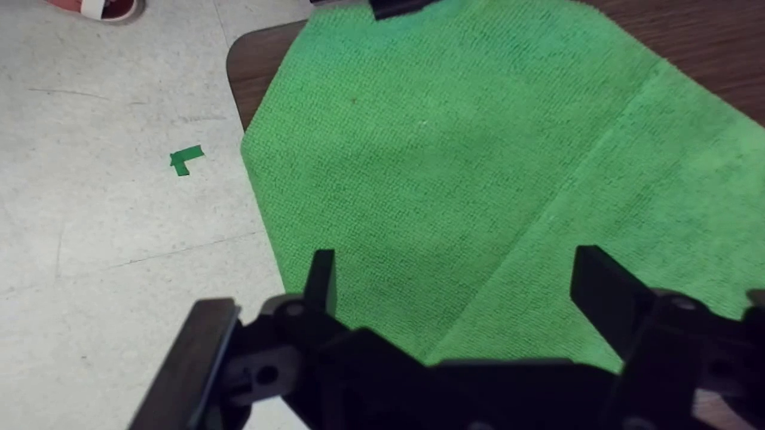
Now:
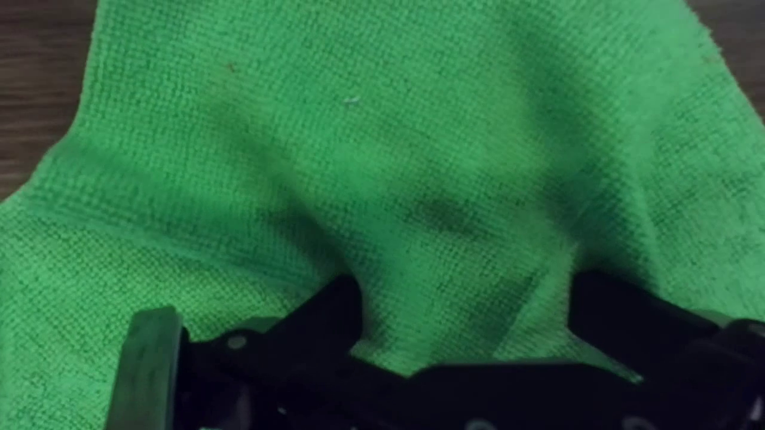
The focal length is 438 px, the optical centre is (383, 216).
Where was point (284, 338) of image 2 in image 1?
on the gripper
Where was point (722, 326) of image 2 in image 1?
on the gripper
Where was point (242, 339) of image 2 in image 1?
on the gripper
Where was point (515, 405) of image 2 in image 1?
on the gripper
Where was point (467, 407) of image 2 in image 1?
on the gripper
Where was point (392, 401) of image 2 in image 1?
on the gripper
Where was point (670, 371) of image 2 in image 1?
on the gripper
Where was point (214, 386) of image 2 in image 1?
on the gripper
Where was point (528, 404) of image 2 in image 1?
on the gripper
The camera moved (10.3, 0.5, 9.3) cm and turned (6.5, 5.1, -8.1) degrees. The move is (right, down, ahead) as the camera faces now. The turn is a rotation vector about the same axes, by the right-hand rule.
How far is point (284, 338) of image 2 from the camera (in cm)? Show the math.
Same point in image 1: it moves with the camera, so can't triangulate
Depth by eye: about 10.4 cm
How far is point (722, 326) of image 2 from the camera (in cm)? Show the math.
Same point in image 1: it moves with the camera, so can't triangulate
Depth by eye: about 11.1 cm
